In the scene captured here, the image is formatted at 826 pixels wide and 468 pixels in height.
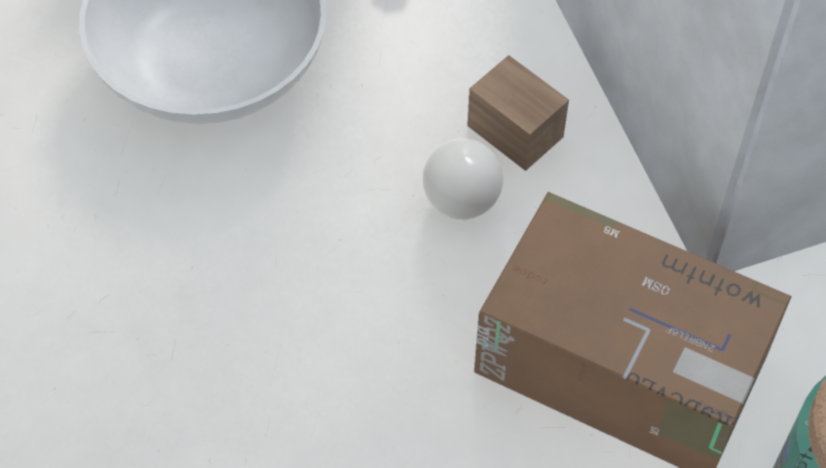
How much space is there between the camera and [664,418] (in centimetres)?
76.2

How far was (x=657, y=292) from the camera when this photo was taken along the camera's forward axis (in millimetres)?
773

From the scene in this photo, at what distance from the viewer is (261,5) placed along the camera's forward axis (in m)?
0.936

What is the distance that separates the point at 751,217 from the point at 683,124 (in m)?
0.058

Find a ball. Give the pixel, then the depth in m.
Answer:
[463, 178], 0.837 m

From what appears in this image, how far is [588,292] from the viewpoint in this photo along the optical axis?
0.773 meters

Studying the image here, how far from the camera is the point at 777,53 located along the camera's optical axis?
27.37 inches

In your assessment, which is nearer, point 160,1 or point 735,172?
point 735,172

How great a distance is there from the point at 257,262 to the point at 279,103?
104mm

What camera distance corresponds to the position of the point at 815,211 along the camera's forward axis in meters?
0.828

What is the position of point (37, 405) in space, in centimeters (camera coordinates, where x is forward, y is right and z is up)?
(81.1, -18.8, -8.5)

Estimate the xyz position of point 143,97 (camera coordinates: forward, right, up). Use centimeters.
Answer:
(89.5, -14.9, 7.5)

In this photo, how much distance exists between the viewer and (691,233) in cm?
84.7

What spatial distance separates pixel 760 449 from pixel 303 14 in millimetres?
348

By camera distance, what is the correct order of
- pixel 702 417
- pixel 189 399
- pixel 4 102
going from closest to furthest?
pixel 702 417
pixel 189 399
pixel 4 102

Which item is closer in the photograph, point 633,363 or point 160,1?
point 633,363

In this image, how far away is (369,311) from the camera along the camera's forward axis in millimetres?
840

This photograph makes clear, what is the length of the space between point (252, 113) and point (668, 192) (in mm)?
234

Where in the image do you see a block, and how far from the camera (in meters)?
[517,112], 0.865 meters
